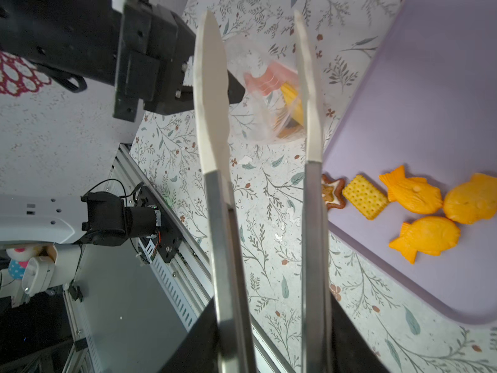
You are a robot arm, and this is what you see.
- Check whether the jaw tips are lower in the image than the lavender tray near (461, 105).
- Yes.
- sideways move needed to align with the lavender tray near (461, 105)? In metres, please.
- 0.200 metres right.
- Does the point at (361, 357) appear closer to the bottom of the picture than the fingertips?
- Yes.
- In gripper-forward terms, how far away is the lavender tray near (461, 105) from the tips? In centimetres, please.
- 17.4 centimetres.
